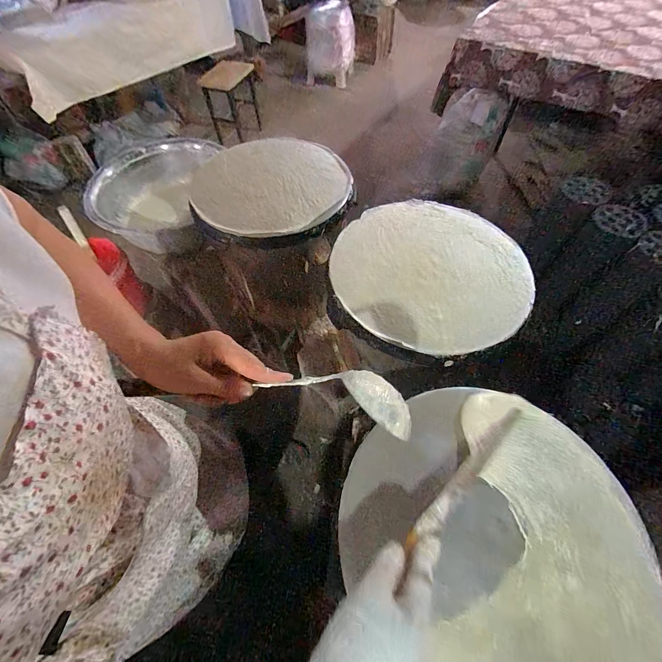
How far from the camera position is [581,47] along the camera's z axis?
1222 mm

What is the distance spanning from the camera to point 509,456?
1.490 ft

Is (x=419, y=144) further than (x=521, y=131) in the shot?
Yes

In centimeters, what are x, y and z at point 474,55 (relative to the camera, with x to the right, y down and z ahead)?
(58.2, -112.2, 134.3)

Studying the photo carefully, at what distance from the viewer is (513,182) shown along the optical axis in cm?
208.6

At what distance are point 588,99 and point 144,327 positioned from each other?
5.621 ft

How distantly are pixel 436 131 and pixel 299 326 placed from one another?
1842 mm

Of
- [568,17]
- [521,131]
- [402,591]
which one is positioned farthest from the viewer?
[521,131]

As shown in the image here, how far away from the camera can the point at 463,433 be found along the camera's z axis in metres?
0.467

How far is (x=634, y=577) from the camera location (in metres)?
0.382

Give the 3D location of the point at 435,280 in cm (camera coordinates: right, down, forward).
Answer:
(19.6, -9.5, 62.2)

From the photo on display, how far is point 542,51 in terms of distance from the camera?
124.6cm

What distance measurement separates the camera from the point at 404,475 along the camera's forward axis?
44.4cm

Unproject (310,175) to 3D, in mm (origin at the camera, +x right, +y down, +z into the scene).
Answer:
(-52, -384, 814)

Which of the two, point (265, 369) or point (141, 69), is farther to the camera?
point (141, 69)

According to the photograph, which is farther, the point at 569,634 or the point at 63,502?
the point at 569,634

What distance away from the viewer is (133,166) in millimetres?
1182

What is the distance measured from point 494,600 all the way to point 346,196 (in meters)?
0.760

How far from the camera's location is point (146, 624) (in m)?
0.461

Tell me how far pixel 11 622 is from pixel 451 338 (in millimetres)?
555

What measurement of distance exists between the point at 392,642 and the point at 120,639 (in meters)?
0.343

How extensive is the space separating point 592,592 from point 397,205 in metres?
0.706

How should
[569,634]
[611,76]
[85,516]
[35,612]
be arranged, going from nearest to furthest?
[35,612] < [85,516] < [569,634] < [611,76]
